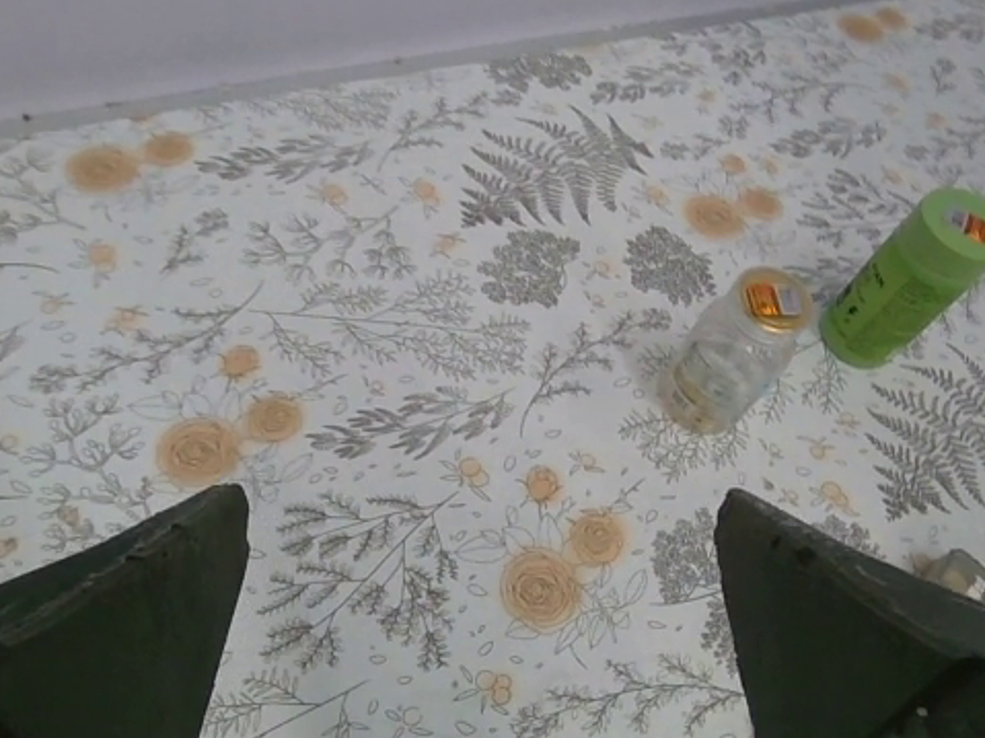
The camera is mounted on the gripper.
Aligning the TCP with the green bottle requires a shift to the right.
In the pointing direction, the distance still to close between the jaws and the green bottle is 9.8 inches.
